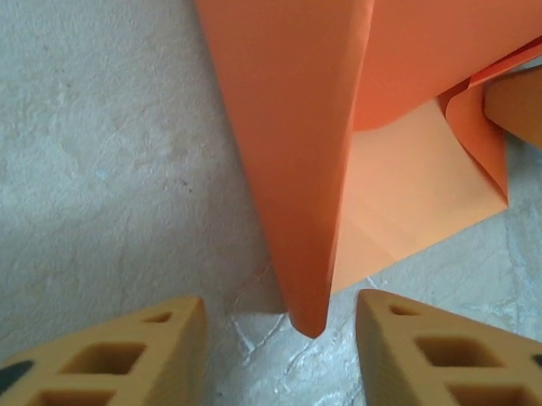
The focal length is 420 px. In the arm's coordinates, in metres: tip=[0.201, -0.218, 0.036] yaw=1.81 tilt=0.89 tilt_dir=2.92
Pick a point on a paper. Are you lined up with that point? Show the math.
Paper: pixel (360, 18)
Spot straight below the gripper: (235, 307)
Offset right in the picture ≈ -0.005 m, ignoring height (the point only appears right of the landing spot because of the viewpoint)
Offset up in the picture ≈ 0.050 m
Picture right, in the arm's axes = (cos(yaw), sin(yaw)) = (cos(1.81), sin(1.81)) = (-0.237, 0.972)
Picture up, in the arm's axes = (-sin(yaw), cos(yaw)) = (-0.972, -0.237)
Move = offset right × picture right + offset up × picture up = -0.005 × (-0.237, 0.972) + 0.050 × (-0.972, -0.237) = (-0.047, -0.017) m
Target = tip + move = (0.201, -0.218) + (-0.047, -0.017) = (0.154, -0.235) m
Length of the move = √((-0.047)² + (-0.017)²) = 0.050 m
Lined up (within 0.02 m)? 0.050 ≥ 0.02, so no
